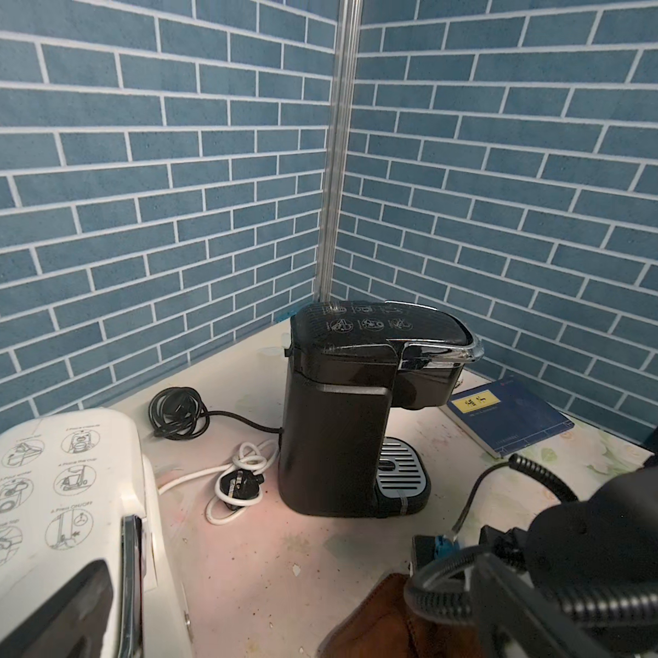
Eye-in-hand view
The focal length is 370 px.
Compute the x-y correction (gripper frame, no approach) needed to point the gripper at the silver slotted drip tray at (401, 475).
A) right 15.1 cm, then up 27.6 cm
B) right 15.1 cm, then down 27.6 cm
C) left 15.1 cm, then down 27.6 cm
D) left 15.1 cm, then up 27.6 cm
B)
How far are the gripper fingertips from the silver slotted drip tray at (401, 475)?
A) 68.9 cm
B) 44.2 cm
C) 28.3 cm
B)
